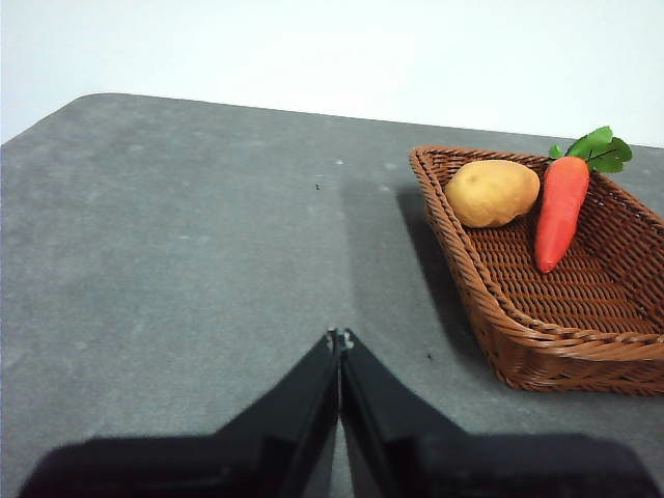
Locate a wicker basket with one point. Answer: <560, 311>
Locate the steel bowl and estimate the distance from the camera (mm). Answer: I can't answer that: there isn't a steel bowl in the photo.
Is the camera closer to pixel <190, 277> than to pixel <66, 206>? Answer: yes
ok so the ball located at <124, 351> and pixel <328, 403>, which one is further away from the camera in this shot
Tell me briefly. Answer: The camera can't see the ball from here.
